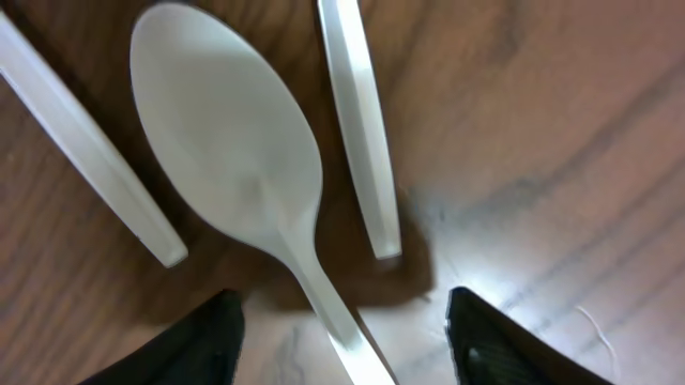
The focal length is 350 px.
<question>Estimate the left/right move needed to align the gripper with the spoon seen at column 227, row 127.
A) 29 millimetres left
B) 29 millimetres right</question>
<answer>A) 29 millimetres left</answer>
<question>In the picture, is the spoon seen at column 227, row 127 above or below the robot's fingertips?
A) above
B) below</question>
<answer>A) above</answer>
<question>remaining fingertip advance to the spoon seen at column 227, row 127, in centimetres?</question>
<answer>1.6 centimetres</answer>
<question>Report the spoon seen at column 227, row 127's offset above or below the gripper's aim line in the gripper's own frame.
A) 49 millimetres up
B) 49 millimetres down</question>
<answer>A) 49 millimetres up</answer>
